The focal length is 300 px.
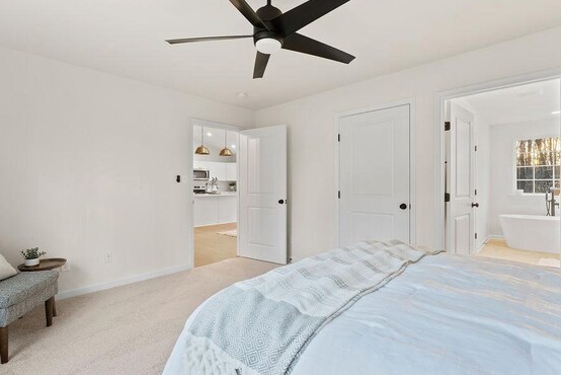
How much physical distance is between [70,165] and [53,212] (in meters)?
0.49

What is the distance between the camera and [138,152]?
11.4ft

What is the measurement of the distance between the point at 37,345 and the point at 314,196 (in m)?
3.17

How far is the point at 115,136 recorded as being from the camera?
3291 millimetres

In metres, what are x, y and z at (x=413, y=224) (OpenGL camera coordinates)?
(1.42, -0.40, -3.25)

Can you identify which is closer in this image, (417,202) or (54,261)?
(54,261)

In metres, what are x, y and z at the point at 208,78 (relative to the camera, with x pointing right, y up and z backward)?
(-0.84, 1.26, -3.40)

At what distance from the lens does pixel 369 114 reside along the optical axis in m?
3.60

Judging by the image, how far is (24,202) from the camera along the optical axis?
106 inches

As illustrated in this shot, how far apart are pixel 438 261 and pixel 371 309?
2.91 feet

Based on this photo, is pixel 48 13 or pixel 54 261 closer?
pixel 48 13

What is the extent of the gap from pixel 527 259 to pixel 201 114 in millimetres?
5099

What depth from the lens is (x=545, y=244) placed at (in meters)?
4.89

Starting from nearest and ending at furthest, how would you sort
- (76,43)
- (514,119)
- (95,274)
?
1. (76,43)
2. (95,274)
3. (514,119)

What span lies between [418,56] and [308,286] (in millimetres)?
2709

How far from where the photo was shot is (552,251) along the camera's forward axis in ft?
15.8

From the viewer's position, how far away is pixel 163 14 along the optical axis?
214cm

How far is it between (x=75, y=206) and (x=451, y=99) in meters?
4.03

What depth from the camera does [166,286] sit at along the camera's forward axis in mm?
3290

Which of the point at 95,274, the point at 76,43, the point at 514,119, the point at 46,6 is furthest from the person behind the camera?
the point at 514,119

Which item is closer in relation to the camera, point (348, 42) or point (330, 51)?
point (330, 51)

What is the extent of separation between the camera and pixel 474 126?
4132 mm

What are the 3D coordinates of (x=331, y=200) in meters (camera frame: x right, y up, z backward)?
(0.66, -0.17, -3.92)
